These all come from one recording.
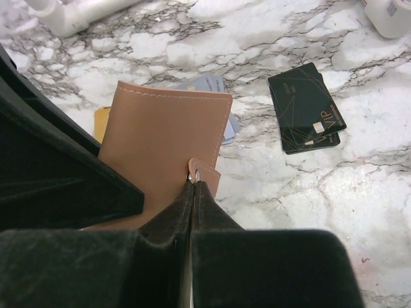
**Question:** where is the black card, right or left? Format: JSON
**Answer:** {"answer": "right"}

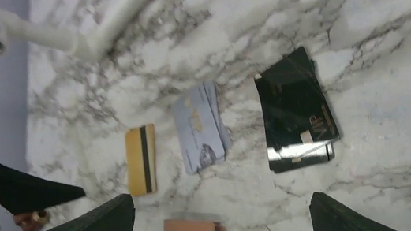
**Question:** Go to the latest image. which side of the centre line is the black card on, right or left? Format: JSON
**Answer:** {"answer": "right"}

